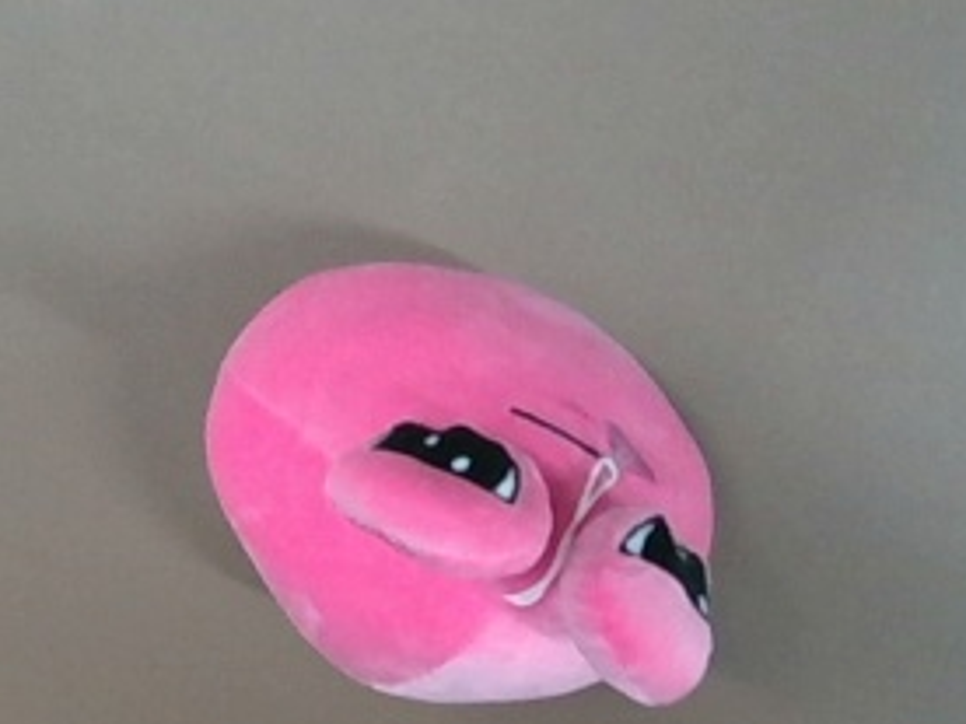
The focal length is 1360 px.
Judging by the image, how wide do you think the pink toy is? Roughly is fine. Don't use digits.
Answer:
seventeen centimetres
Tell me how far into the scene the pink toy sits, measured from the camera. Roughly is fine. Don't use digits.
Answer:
thirty-seven centimetres
